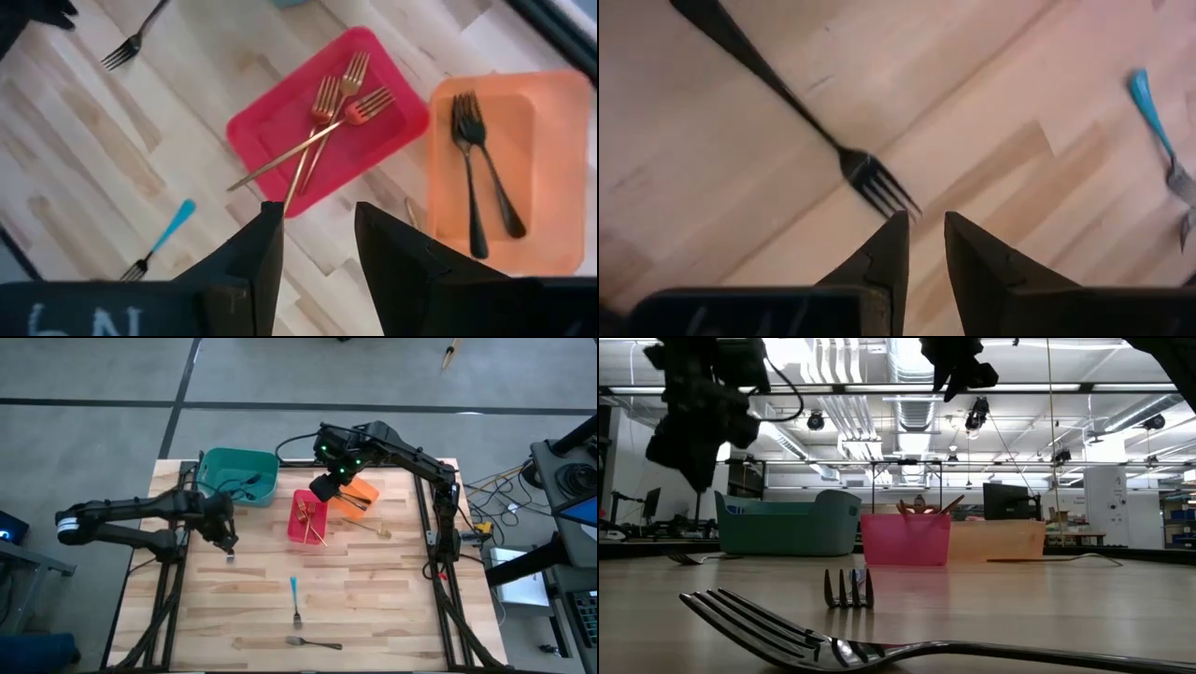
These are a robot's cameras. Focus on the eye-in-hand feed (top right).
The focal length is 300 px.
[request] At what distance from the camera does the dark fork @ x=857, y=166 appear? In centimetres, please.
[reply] 18.9 centimetres
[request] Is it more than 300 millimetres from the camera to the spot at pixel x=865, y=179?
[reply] Nope
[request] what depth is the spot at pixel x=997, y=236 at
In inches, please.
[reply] 9.6 inches
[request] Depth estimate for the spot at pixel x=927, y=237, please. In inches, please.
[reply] 8.8 inches
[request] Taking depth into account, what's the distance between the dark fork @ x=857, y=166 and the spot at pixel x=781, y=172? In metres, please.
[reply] 0.045 metres
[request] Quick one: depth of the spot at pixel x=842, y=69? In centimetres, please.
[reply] 17.1 centimetres
